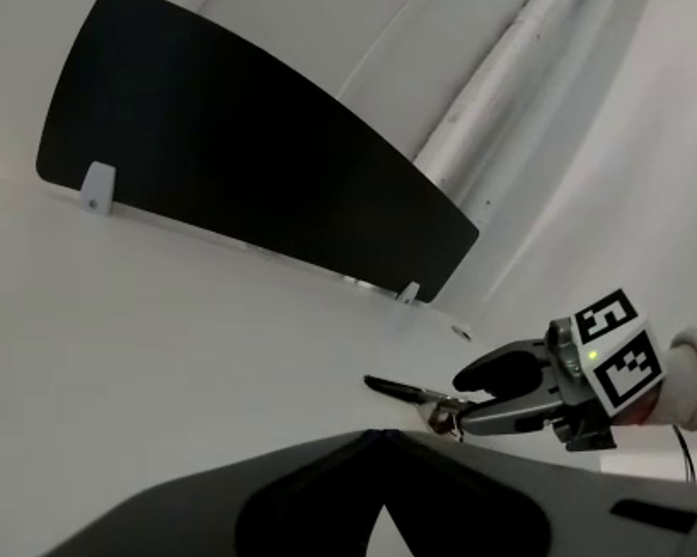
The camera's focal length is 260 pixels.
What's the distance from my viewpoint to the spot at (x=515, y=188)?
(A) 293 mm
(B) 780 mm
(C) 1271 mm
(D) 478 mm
(B)

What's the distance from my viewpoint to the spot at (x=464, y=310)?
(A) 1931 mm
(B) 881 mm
(B)

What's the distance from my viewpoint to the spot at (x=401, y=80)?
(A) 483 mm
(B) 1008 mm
(A)

